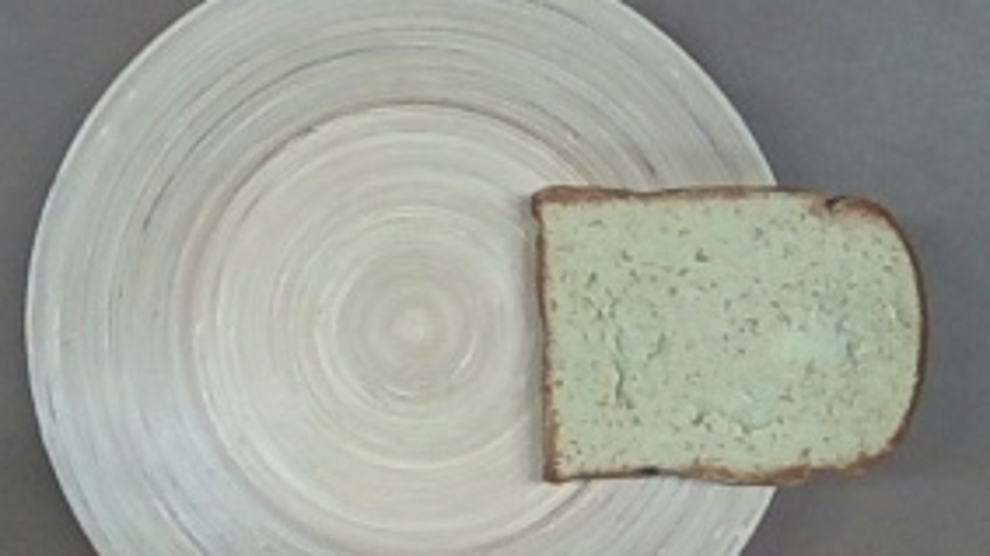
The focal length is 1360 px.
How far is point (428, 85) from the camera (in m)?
0.534
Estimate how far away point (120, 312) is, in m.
0.538
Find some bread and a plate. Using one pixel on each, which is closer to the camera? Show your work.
Bread: pixel (736, 330), depth ≈ 50.1 cm
Plate: pixel (285, 323), depth ≈ 55.1 cm
Depths: 50.1 < 55.1
Closer to the camera: bread
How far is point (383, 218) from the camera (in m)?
0.547
